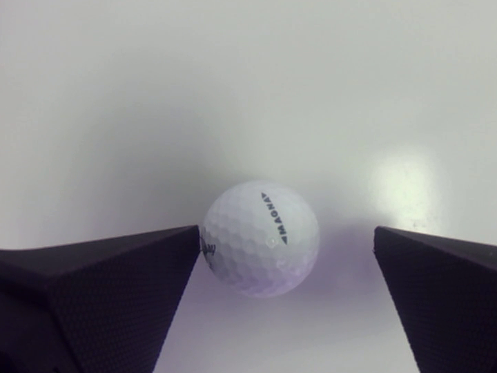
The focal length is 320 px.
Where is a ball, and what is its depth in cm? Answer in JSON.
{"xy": [260, 237], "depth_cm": 9.8}
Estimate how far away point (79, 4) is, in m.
0.157
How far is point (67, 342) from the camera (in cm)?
4.1
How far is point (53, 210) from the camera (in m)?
0.141
